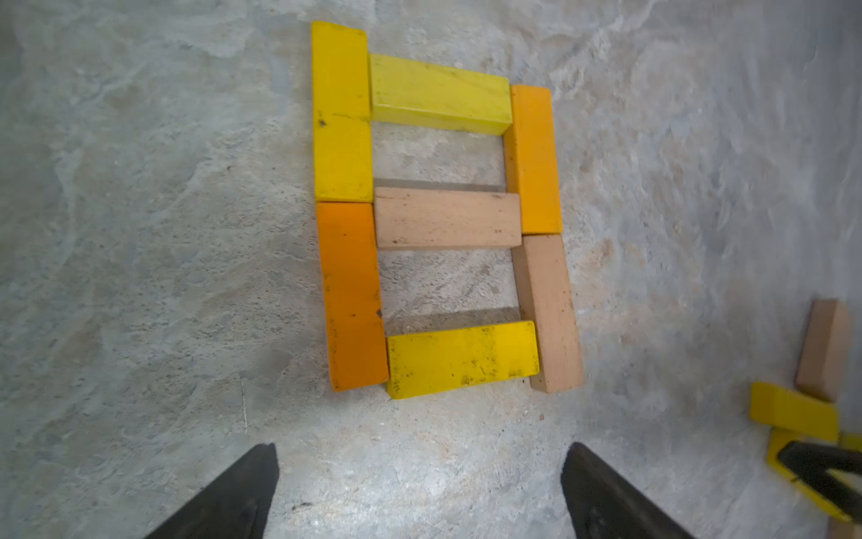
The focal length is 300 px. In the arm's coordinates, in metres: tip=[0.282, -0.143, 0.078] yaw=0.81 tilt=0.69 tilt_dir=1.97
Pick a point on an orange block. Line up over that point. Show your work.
Orange block: at (345, 219)
Where the gripper would land: (377, 404)
Gap right in the image ≈ -0.022 m
Gap up in the image ≈ 0.088 m
Image right, in the arm's axes = (cos(yaw), sin(yaw)) = (cos(0.81), sin(0.81)) = (0.689, 0.724)
Image up, in the arm's axes = (-sin(yaw), cos(yaw)) = (-0.724, 0.689)
Move = gap right × image right + gap up × image up = -0.022 × (0.689, 0.724) + 0.088 × (-0.724, 0.689) = (-0.079, 0.045) m
New position = tip + move = (0.282, -0.143) + (-0.079, 0.045) = (0.203, -0.098) m
Distance to move = √((-0.079)² + 0.045²) = 0.091 m
Already lined up (within 0.02 m)? 0.091 ≥ 0.02, so no
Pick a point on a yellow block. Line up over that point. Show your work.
Yellow block: at (438, 362)
Where the gripper would land: (377, 404)
Gap right in the image ≈ 0.029 m
Gap up in the image ≈ 0.021 m
Image right, in the arm's axes = (cos(yaw), sin(yaw)) = (cos(0.81), sin(0.81)) = (0.689, 0.724)
Image up, in the arm's axes = (-sin(yaw), cos(yaw)) = (-0.724, 0.689)
Move = gap right × image right + gap up × image up = 0.029 × (0.689, 0.724) + 0.021 × (-0.724, 0.689) = (0.005, 0.035) m
New position = tip + move = (0.282, -0.143) + (0.005, 0.035) = (0.287, -0.108) m
Distance to move = √(0.005² + 0.035²) = 0.035 m
Already lined up (within 0.02 m)? 0.035 ≥ 0.02, so no
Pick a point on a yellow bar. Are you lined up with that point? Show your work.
Yellow bar: at (339, 46)
Where the gripper would land: (377, 404)
Gap right in the image ≈ -0.028 m
Gap up in the image ≈ 0.176 m
Image right, in the arm's axes = (cos(yaw), sin(yaw)) = (cos(0.81), sin(0.81)) = (0.689, 0.724)
Image up, in the arm's axes = (-sin(yaw), cos(yaw)) = (-0.724, 0.689)
Move = gap right × image right + gap up × image up = -0.028 × (0.689, 0.724) + 0.176 × (-0.724, 0.689) = (-0.147, 0.101) m
New position = tip + move = (0.282, -0.143) + (-0.147, 0.101) = (0.135, -0.042) m
Distance to move = √((-0.147)² + 0.101²) = 0.178 m
Lined up (within 0.02 m)? 0.178 ≥ 0.02, so no
